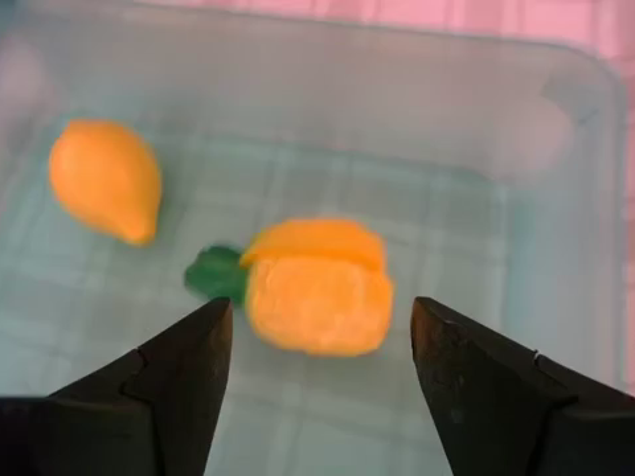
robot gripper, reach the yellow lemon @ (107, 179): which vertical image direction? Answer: up
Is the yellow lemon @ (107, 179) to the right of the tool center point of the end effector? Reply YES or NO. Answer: NO
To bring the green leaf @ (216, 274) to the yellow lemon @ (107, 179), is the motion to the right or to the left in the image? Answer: left
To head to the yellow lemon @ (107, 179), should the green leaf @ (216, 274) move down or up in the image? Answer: up
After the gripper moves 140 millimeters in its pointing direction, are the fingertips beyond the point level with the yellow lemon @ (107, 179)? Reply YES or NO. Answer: YES
